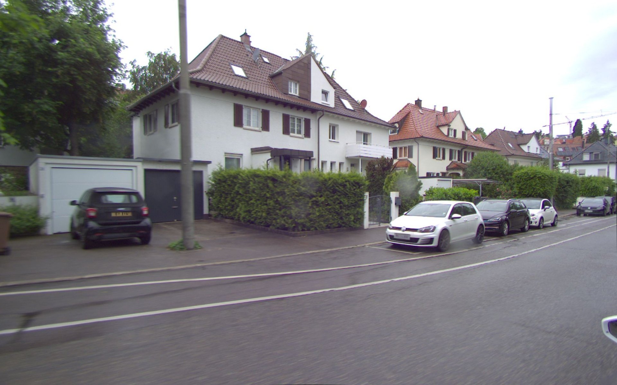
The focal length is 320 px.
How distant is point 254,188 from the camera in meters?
12.4

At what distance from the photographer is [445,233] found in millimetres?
9504

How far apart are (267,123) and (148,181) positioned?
8.79 m

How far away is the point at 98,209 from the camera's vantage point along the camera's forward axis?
828 centimetres

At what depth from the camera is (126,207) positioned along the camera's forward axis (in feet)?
28.6

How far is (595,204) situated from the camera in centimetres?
2547

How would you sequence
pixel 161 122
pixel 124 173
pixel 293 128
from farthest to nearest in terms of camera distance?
pixel 293 128 → pixel 161 122 → pixel 124 173

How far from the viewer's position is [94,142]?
18.2 meters

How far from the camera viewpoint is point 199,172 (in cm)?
1487

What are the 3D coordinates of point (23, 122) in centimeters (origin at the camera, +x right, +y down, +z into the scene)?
(-1343, -328, 1481)

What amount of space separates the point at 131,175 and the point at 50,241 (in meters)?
3.91

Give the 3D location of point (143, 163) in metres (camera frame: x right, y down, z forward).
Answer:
(-6.92, -1.26, 13.10)

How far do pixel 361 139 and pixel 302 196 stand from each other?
14.3m

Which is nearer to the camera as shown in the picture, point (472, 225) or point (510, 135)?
point (472, 225)

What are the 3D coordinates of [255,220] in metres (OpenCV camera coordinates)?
(-2.22, 1.01, 12.72)

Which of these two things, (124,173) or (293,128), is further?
(293,128)

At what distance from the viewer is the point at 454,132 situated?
39.5 metres

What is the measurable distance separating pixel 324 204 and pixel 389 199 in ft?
14.1

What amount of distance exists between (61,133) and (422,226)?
20.2 m

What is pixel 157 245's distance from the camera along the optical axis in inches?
335

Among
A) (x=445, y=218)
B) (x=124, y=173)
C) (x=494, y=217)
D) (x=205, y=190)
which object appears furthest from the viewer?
(x=205, y=190)

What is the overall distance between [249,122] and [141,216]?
11.5 meters

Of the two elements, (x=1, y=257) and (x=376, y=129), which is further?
(x=376, y=129)
